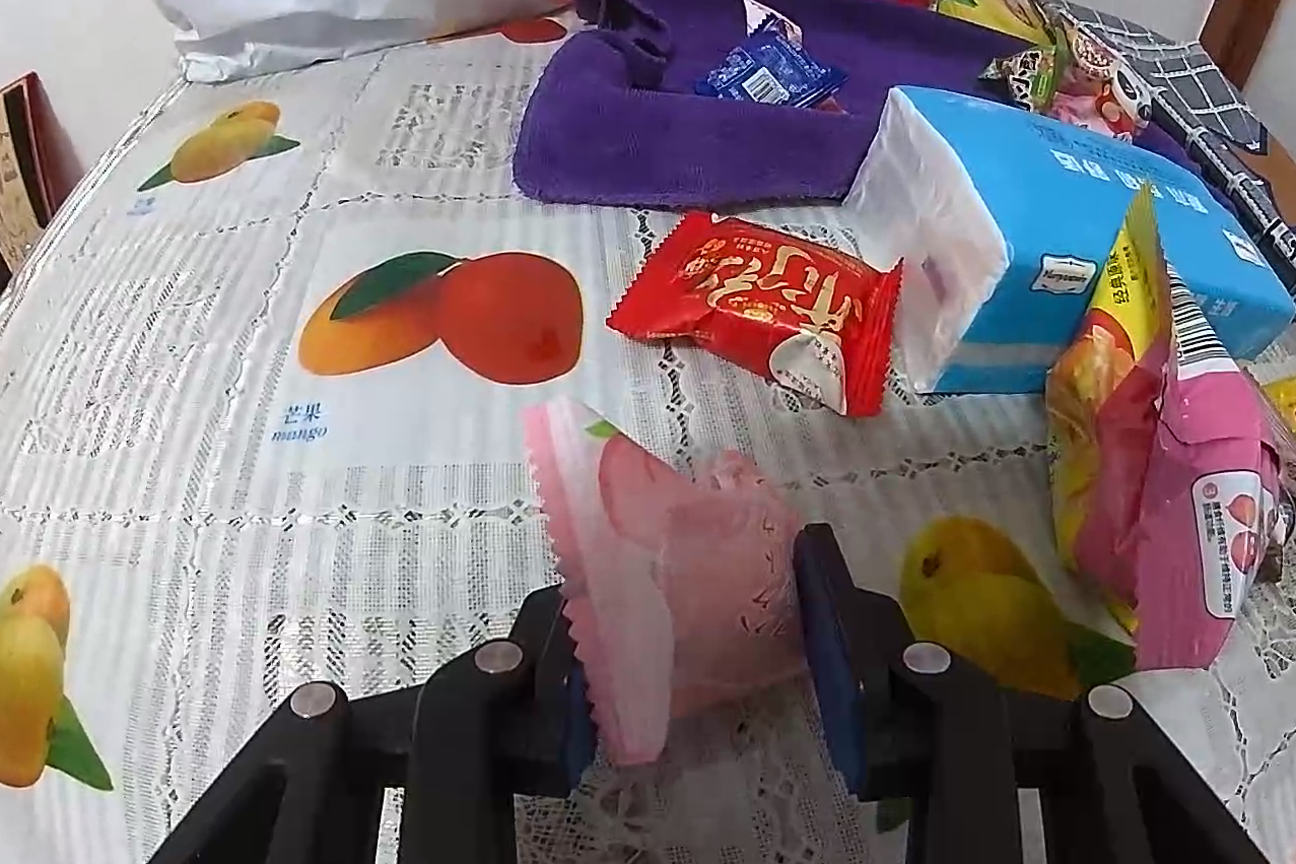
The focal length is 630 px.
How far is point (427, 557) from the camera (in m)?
0.119
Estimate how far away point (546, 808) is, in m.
0.088
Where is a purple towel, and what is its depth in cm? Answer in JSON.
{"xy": [680, 125], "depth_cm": 18.7}
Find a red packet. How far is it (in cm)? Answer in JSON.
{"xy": [761, 308], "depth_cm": 15.2}
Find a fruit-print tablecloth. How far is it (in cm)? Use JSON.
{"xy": [213, 389], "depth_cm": 13.4}
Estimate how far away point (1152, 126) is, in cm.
29.5
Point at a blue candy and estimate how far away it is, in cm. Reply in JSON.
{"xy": [761, 74], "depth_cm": 23.3}
